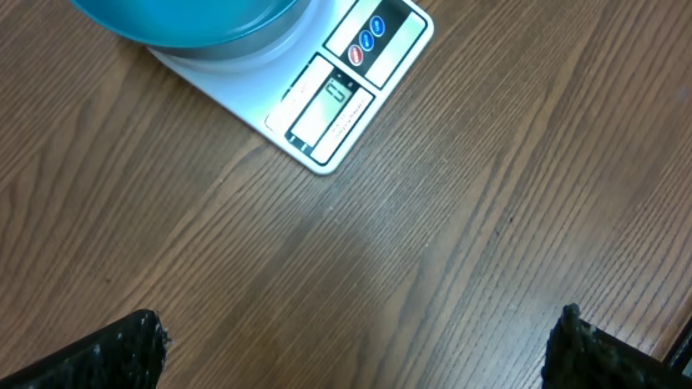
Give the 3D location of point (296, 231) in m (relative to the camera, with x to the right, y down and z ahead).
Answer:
(-0.038, 0.028, 0.314)

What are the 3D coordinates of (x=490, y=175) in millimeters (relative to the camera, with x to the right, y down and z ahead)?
(116, -16, 320)

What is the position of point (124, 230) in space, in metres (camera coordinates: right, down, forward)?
(-0.167, 0.027, 0.311)

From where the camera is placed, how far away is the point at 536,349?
313 mm

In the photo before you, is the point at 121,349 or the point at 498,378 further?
the point at 498,378

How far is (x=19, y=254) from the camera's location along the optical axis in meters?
0.31

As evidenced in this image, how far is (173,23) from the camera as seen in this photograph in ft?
0.93

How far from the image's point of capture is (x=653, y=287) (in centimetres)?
31.9

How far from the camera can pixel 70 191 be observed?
0.31 metres

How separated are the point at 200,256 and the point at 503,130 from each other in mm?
258

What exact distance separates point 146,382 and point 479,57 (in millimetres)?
320

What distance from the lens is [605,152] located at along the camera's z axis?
32.4 centimetres

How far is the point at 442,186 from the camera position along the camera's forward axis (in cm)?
31.9

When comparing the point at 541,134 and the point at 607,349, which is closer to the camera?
the point at 607,349

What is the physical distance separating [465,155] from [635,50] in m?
0.18

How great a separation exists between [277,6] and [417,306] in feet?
0.80

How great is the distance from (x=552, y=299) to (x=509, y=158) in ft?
0.39

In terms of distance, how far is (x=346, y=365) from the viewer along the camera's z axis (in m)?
0.31

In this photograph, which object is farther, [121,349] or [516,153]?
[516,153]

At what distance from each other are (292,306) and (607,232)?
0.854 ft

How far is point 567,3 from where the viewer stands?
1.087 ft
